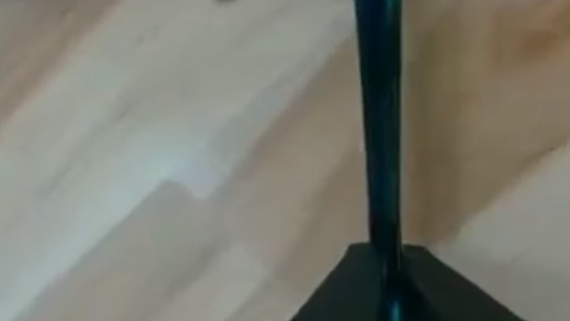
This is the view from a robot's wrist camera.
### Report the point-to-point distance between the teal-handled fork located at <378, 45> and the spot at pixel <296, 245>. (in cm) Say it as you would aloud.
four centimetres

### Report the point-to-point distance between the spot at pixel <468, 131> and the spot at pixel <40, 13>. (in cm) Say it as you would aloud.
eight centimetres

### Report the point-to-point distance between the spot at pixel <473, 17> and the spot at pixel <184, 27>. (in cm) Say it as you would aloud.
five centimetres

